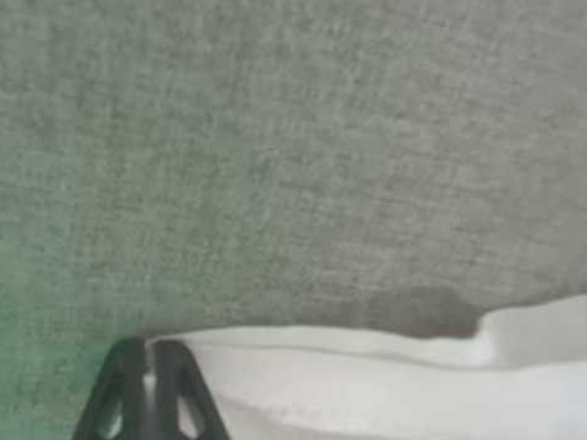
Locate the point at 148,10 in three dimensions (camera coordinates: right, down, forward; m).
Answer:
(-0.018, -0.027, 0.077)

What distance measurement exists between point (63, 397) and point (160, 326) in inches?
0.73

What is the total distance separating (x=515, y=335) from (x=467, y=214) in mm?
24

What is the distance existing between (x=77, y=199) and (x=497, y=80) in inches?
2.48

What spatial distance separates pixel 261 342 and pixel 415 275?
26mm

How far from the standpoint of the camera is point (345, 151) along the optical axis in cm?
9.1

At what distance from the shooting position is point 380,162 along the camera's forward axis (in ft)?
0.307

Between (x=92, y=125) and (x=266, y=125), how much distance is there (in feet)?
0.079

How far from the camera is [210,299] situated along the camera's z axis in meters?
0.090

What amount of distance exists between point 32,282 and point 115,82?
0.030 m

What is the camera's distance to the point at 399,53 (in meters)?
0.091

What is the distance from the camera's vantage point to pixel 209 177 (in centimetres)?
8.5

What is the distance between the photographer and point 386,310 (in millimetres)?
101

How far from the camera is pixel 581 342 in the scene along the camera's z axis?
11.3cm

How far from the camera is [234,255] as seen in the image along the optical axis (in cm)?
8.9

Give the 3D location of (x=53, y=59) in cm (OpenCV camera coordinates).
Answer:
(-3.0, -2.1, 7.4)

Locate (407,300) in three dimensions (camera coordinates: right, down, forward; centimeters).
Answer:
(1.7, 1.3, 10.2)

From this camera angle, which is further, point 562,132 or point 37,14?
point 562,132

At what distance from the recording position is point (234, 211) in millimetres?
87

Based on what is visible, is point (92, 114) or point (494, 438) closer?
point (92, 114)

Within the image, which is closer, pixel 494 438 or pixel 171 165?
pixel 171 165
